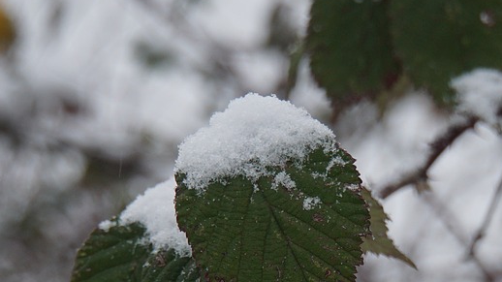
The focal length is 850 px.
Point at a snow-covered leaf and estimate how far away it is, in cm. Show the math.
Position in the image: (282, 237)
Endpoints: (177, 214), (361, 252)
Size in pixels = sqrt((361 - 177)**2 + (252 - 214)**2) = 188 px
Real size ~ 5.7 cm
Distance = focal length * real size / size in pixels = 850 * 5.7 / 188 = 25.8 cm
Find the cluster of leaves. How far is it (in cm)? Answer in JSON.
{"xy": [226, 279], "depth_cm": 25.2}
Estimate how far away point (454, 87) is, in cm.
32.7
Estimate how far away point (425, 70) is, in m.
0.330
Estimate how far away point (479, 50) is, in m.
0.334
